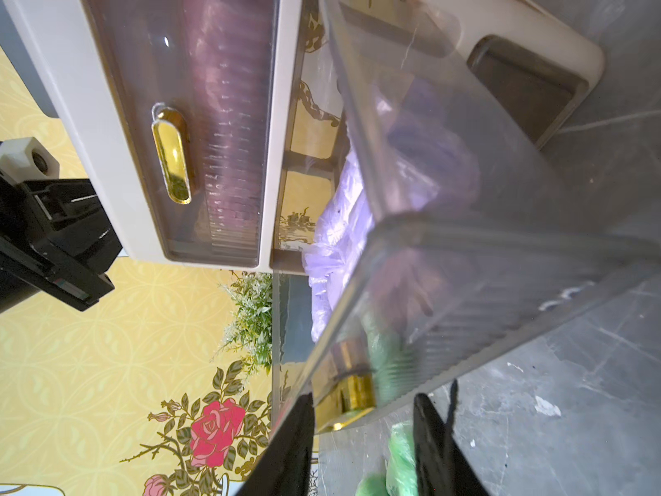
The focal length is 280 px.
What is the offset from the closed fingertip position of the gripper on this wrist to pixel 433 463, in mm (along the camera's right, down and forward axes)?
(14, -4, -32)

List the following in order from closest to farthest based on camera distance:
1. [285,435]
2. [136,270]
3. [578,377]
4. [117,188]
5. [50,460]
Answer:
[285,435], [578,377], [117,188], [50,460], [136,270]

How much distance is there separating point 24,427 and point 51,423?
4.0 cm

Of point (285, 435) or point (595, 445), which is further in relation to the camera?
point (595, 445)

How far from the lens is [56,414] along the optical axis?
0.645 m

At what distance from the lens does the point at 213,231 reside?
22.1 cm

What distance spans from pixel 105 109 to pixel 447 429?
204mm

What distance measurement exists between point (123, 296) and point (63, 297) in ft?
2.079

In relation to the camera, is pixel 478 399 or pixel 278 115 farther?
pixel 478 399

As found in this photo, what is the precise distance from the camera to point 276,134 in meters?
0.170

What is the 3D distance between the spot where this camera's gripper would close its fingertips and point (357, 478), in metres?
0.381

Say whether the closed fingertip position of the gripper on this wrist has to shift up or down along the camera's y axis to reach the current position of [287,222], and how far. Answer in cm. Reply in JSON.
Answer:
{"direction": "up", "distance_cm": 6.9}

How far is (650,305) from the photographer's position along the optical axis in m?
0.106

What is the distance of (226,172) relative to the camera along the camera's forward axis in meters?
0.190

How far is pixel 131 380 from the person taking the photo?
2.293 feet

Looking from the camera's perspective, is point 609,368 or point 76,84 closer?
point 609,368

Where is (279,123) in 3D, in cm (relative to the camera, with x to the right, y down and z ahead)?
(-2.8, -6.7, 16.6)

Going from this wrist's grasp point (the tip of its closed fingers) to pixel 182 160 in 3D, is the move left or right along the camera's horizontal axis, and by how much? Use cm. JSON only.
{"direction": "left", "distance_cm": 9.6}

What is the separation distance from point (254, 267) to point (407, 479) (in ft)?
0.657

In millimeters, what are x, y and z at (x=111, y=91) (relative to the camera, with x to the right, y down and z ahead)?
(-110, -74, 153)

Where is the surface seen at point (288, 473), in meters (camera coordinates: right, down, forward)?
(-0.010, 0.052, 0.070)

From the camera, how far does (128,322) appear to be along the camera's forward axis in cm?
74.7

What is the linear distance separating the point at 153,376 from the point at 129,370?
2.06 inches

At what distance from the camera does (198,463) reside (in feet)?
2.154

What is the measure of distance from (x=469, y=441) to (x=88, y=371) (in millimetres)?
826

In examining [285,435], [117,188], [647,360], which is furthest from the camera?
[117,188]

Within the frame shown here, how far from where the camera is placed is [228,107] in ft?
0.533
